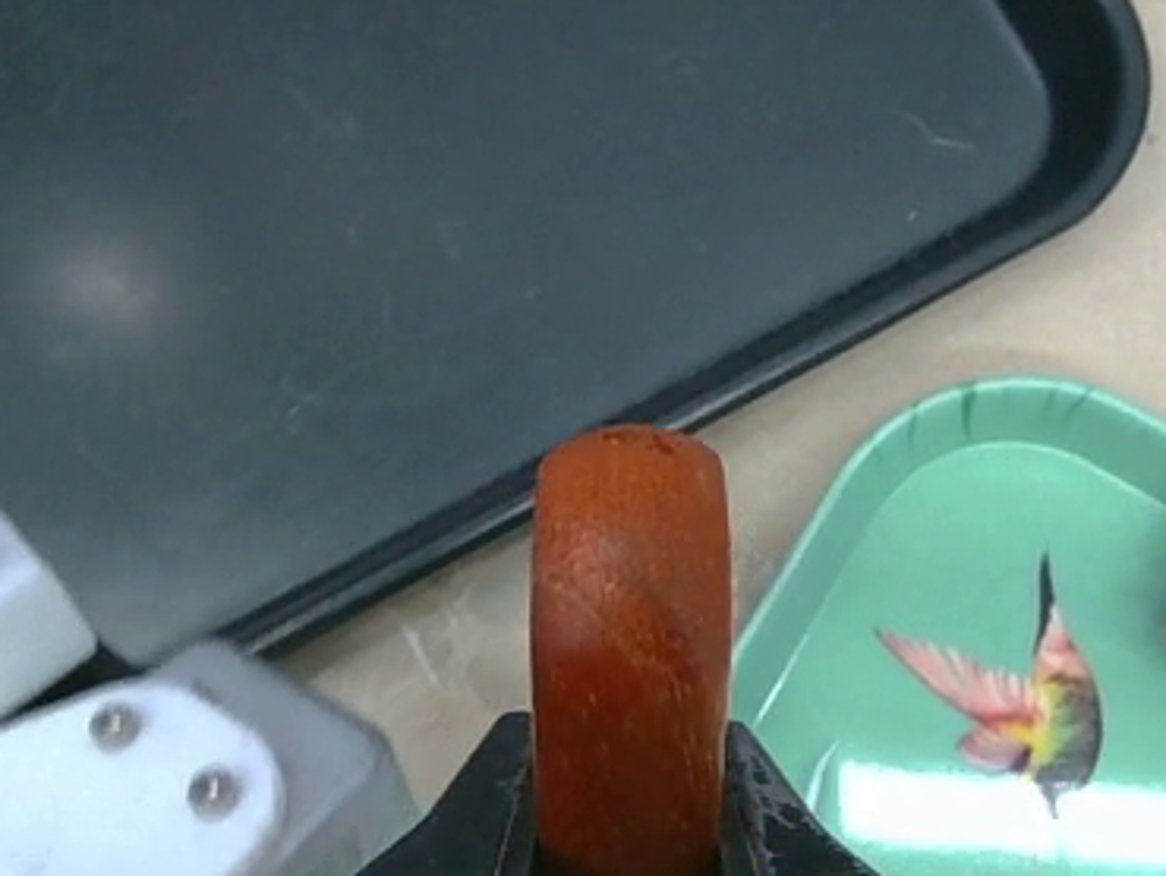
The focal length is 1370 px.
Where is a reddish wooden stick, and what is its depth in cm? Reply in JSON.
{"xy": [631, 489], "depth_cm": 10.1}
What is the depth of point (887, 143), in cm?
30.5
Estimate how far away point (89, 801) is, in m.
0.158
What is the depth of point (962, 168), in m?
0.303
